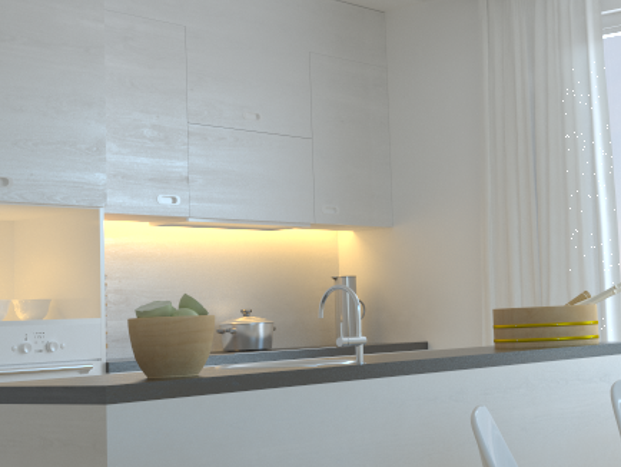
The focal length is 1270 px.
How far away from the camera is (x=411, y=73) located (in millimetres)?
6594

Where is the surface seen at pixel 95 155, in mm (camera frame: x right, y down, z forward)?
(-829, -305, 5028)

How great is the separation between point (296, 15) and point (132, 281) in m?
1.52

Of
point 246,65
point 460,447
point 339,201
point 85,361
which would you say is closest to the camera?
point 460,447

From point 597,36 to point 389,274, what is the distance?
1693mm

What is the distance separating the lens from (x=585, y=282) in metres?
5.73

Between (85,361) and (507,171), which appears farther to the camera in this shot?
(507,171)

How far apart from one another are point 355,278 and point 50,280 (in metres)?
1.87

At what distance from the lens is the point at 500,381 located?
3.80 meters

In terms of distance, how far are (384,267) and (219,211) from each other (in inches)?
49.1

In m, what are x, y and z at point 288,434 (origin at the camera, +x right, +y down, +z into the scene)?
(-0.05, 0.49, 3.13)

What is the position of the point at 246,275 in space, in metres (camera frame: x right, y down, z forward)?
(-0.31, 0.21, 6.40)

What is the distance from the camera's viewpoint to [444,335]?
252 inches

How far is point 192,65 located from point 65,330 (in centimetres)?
142

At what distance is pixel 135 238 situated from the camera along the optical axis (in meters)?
5.90

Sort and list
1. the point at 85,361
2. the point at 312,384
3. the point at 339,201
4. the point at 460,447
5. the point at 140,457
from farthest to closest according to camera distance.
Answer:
the point at 339,201
the point at 85,361
the point at 460,447
the point at 312,384
the point at 140,457

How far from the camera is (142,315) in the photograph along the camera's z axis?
3.03 m

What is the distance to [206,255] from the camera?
6.21m

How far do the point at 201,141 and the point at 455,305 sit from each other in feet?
5.18

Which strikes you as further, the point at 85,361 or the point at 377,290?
the point at 377,290

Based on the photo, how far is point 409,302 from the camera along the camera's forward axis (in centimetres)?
656

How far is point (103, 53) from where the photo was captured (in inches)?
200
